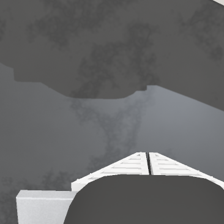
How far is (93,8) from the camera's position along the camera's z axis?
24.9 cm

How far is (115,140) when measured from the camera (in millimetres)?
288

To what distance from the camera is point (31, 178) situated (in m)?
0.307

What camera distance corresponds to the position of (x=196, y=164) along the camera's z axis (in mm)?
292

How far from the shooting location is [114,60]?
0.861 ft

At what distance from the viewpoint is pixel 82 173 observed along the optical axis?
0.302m

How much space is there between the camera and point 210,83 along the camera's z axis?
0.864ft

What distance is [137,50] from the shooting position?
0.846 ft

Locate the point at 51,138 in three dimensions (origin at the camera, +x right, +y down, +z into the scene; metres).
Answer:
(-0.059, 0.026, 0.291)

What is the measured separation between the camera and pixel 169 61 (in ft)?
0.852
